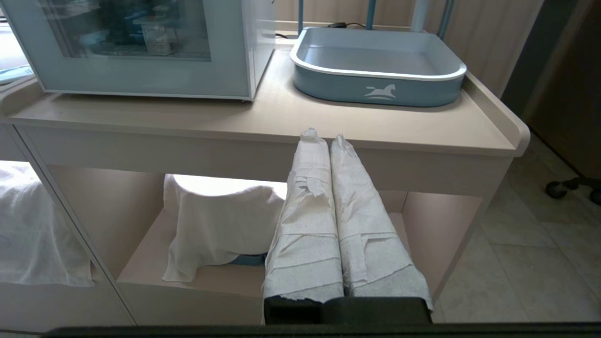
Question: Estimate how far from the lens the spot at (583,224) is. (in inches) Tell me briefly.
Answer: From the lens, the spot at (583,224) is about 63.3 inches away.

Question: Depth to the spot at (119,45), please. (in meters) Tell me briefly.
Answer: The depth of the spot at (119,45) is 0.504 meters.

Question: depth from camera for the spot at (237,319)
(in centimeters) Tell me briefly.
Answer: The spot at (237,319) appears at a camera distance of 87.8 centimeters.

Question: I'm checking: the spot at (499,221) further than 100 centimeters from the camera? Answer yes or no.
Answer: yes

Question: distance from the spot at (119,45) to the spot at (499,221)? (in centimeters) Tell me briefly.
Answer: The distance separating the spot at (119,45) and the spot at (499,221) is roughly 179.6 centimeters.

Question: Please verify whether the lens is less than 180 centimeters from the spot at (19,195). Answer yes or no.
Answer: yes

